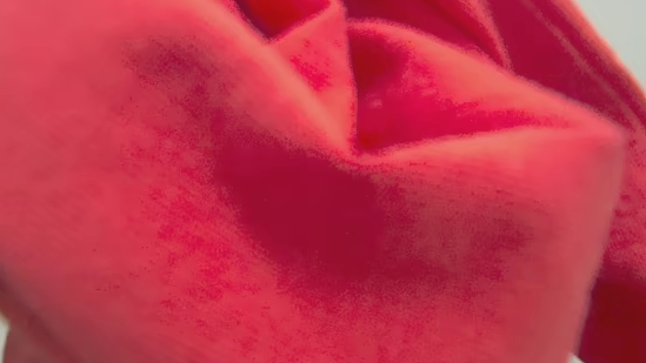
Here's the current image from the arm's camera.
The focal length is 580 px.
measured depth of the spot at pixel (106,52): 7 cm
real distance the spot at pixel (106,52) to the spot at pixel (112,221): 2 cm
the spot at pixel (95,260) camera range: 6 cm
distance from camera to the spot at pixel (248,112): 7 cm
